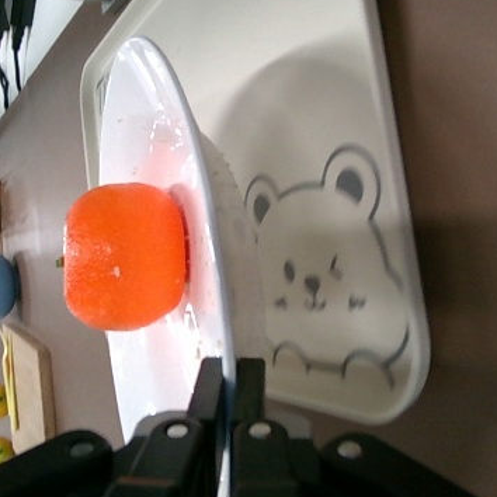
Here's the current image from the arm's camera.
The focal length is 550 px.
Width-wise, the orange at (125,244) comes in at 0.05 meters.
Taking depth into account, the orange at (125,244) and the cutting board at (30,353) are 0.70 meters apart.
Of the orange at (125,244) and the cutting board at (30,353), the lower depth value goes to the orange.
